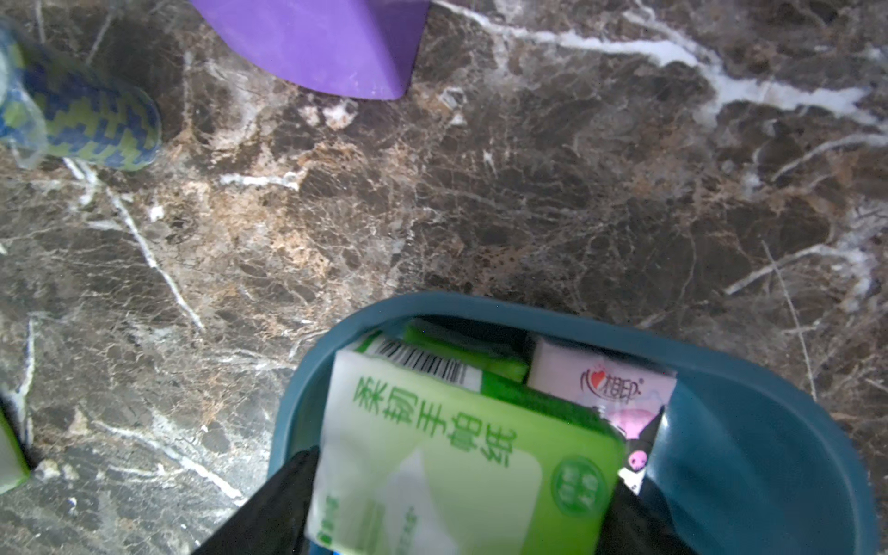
For the jaws to point directly at the green tissue packet at 433,433, the camera frame direction is up.
In the left-right direction, the green tissue packet at 433,433 is displaced from the claw by 0.002 meters to the left.
